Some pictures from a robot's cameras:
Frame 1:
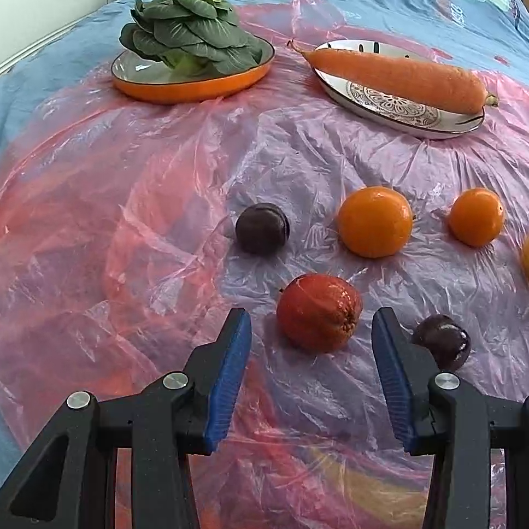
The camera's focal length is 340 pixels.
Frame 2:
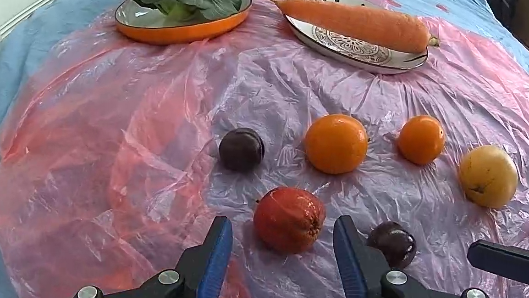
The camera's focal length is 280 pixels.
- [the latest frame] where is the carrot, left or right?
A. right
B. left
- A. right
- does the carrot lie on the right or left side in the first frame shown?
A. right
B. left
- A. right
